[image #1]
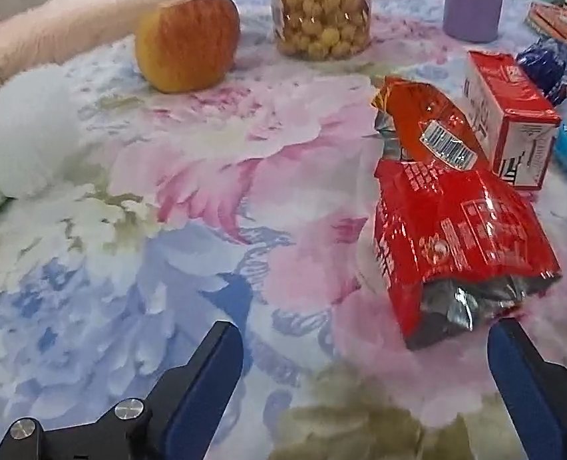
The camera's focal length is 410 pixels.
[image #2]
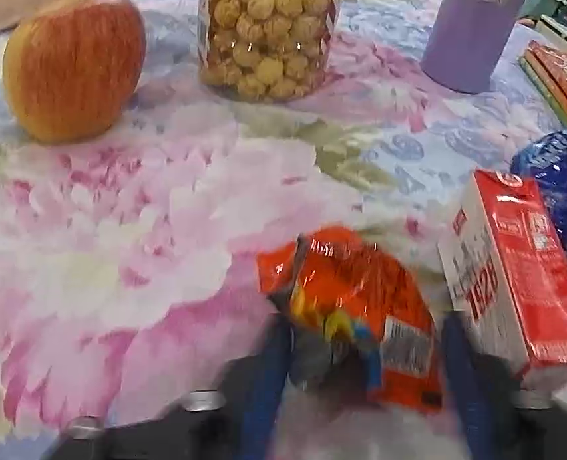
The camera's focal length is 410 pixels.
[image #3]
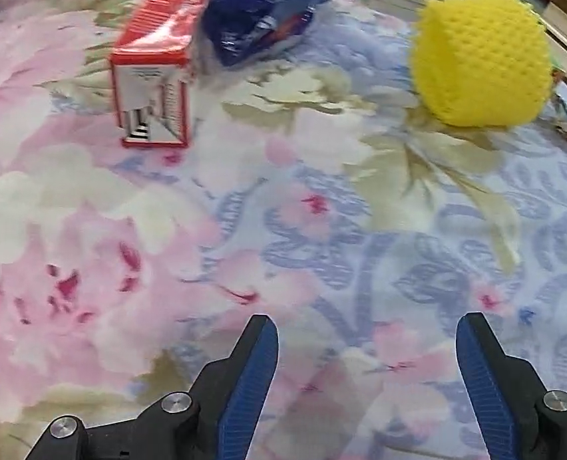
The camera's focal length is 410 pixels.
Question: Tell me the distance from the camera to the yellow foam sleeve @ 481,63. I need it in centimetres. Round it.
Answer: Roughly 20 cm.

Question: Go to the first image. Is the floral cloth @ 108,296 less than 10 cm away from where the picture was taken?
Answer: No.

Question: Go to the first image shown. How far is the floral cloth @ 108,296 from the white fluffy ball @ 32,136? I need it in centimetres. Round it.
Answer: Roughly 13 cm.

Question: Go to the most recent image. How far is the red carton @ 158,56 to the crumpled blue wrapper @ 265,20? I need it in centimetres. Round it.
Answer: Roughly 8 cm.

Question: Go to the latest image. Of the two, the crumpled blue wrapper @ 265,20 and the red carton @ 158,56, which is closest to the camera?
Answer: The red carton.

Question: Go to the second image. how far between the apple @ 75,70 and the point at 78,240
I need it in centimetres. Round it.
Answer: Roughly 8 cm.

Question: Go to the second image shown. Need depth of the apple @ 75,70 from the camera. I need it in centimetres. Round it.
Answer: Roughly 17 cm.

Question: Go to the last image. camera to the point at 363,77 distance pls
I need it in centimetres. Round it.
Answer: Roughly 26 cm.

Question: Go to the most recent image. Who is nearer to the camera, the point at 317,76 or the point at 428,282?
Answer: The point at 428,282.

